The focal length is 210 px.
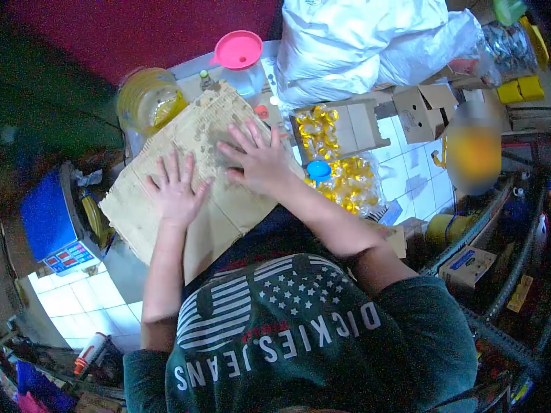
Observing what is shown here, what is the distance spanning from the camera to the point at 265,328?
0.609 ft

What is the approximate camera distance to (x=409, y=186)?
96.2 centimetres

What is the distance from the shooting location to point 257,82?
1.899 ft

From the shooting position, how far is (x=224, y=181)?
419mm

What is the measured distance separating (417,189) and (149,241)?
1.22 m

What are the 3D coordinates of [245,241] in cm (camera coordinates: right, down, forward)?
(-5.8, 6.9, 40.9)

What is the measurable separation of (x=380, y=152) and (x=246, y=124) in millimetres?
789

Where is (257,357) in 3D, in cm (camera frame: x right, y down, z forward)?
(-1.5, 14.4, 16.3)

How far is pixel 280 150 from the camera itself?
0.40 metres

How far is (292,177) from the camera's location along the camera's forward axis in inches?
14.58

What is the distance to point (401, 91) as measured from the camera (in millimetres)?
792

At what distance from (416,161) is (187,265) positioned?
3.791 ft

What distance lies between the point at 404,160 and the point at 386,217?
31.8cm

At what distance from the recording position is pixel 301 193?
0.35 m

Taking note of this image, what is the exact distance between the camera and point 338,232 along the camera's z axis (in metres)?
0.32

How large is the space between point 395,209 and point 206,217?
3.021 ft

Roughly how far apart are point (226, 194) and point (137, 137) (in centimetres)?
51.6

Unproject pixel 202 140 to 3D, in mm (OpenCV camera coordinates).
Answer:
(-151, -138, 409)

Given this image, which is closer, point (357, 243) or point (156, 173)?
point (357, 243)
